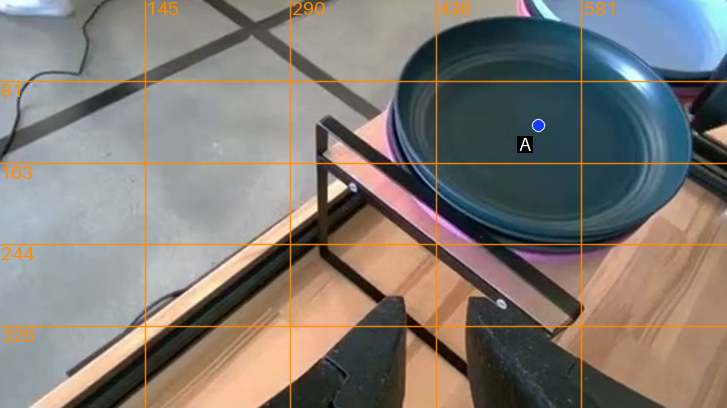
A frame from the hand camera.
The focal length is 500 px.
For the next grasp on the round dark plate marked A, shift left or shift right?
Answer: right
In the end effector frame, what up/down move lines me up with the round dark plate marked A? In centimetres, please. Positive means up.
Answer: 0.9
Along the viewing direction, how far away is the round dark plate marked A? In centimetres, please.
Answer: 34.9
